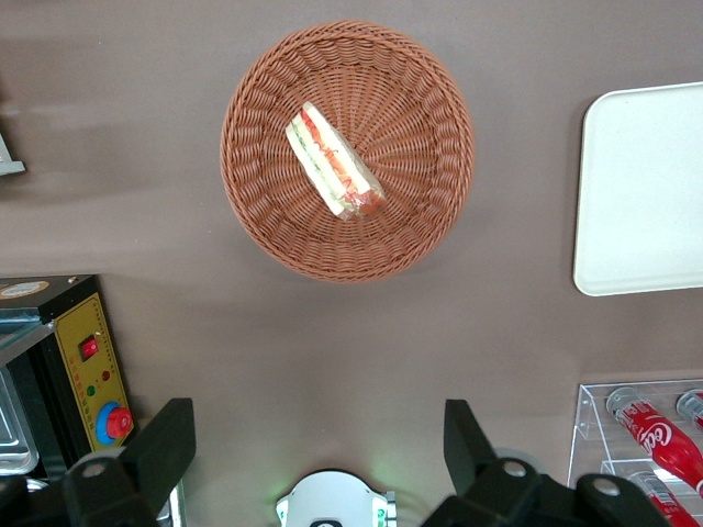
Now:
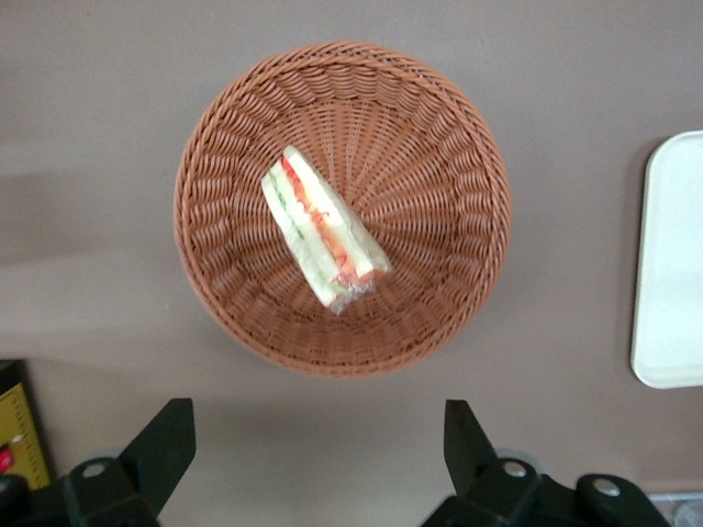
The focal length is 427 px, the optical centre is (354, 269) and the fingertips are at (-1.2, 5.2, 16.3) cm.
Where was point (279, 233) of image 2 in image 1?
[299, 170]
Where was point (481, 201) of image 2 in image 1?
[453, 144]
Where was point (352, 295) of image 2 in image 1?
[355, 209]
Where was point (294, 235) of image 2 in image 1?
[312, 167]
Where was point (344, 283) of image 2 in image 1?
[349, 199]
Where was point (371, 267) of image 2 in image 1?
[369, 188]
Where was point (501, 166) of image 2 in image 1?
[467, 116]
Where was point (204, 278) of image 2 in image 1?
[243, 204]
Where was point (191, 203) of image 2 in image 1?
[233, 146]
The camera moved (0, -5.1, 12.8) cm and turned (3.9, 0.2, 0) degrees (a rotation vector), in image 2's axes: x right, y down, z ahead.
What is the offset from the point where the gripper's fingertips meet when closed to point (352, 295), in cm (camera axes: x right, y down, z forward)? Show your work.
Match in image 1: (355, 209)
Lens distortion: small
Without the rotation = (355, 209) rotated by (-3.9, -0.2, 0) degrees = (354, 238)
Shift in y = 238 - 295 = -57 px
Pixels from centre = 238 - 269 = -31 px
Depth = (focal length * move down - pixels from centre * move ahead) / shift = (427 * (-5.1) - (-31) * 12.8) / (-57) = (-2177.7 - (-396.8)) / (-57) = -1780.9 / (-57) = 31.2 cm
Right of the camera = (x - centre x) * depth / focal length = (352 - 354) * 31.2 / 427 = -0.1 cm
Down from the camera = (y - centre y) * depth / focal length = (295 - 269) * 31.2 / 427 = 1.9 cm
Offset = (right, down, depth) - fingertips = (-0.1, 1.9, 31.2) - (-1.2, 5.2, 16.3) = (1.1, -3.3, 14.9) cm
Between the fingers? no
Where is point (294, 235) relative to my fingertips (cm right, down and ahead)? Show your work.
Match in image 1: (312, 167)
Lens distortion: small
Without the rotation = (312, 167) rotated by (-3.9, -0.2, 0) degrees = (311, 197)
Shift in y = 197 - 235 = -38 px
Pixels from centre = 197 - 269 = -72 px
Depth = (focal length * move down - pixels from centre * move ahead) / shift = (427 * (-5.1) - (-72) * 12.8) / (-38) = (-2177.7 - (-921.6)) / (-38) = -1256.1 / (-38) = 33.1 cm
Right of the camera = (x - centre x) * depth / focal length = (294 - 354) * 33.1 / 427 = -4.7 cm
Down from the camera = (y - centre y) * depth / focal length = (235 - 269) * 33.1 / 427 = -2.6 cm
Offset = (right, down, depth) - fingertips = (-4.7, -2.6, 33.1) - (-1.2, 5.2, 16.3) = (-3.5, -7.8, 16.8) cm
Between the fingers? no
